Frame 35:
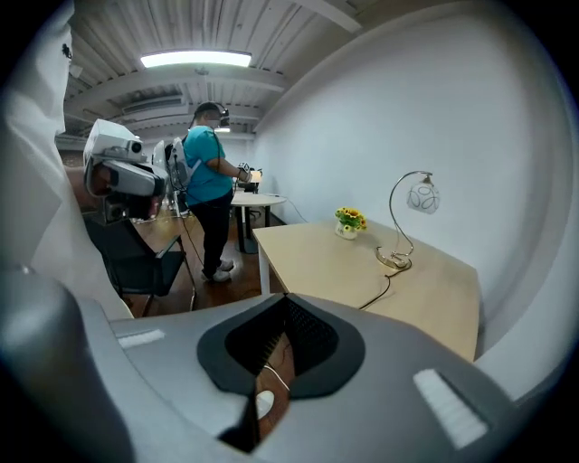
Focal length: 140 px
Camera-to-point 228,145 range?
Measured from the camera, point 228,145 is 429.0 cm away.
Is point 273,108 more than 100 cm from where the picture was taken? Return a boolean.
true
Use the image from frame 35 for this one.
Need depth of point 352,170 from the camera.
Point 352,170 appears at a camera distance of 122.0 cm.
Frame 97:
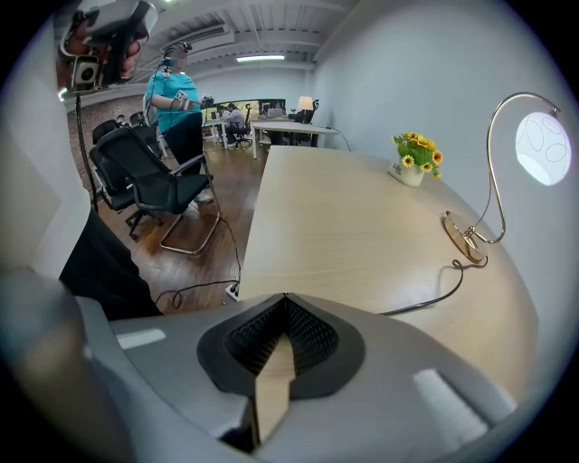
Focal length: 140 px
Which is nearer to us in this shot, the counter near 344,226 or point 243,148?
Of the counter near 344,226 and point 243,148, nearest the camera position is the counter near 344,226.
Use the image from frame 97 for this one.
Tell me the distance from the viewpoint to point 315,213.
The z-distance from the camera to point 315,213 is 22.0 cm.
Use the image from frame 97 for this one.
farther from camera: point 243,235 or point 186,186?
Comparing point 186,186 and point 243,235, the more distant object is point 243,235.
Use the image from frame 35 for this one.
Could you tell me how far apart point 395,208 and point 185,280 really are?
As the crow flies, point 395,208 to point 185,280 is 205.7 cm.
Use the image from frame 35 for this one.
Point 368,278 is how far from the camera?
From where the picture was taken, point 368,278 is about 42.2 cm away.
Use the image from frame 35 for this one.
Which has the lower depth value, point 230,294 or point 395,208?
Between point 230,294 and point 395,208, the one more in the foreground is point 395,208.
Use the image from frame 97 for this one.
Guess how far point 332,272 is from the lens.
The distance between the camera and point 332,272 comes out to 14.8 cm.
